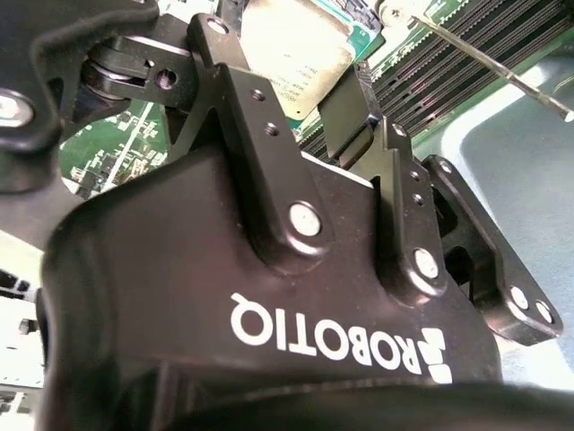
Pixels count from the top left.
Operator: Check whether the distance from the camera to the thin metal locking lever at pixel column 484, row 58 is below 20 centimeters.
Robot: yes
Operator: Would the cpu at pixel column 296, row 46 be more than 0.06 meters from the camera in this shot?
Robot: yes
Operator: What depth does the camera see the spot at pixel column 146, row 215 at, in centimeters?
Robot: 6.5 centimeters
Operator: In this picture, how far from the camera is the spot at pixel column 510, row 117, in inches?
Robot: 6.2 inches
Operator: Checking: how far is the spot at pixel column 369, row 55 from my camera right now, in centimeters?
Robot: 15.1 centimeters
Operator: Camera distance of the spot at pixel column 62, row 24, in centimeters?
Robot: 8.0 centimeters
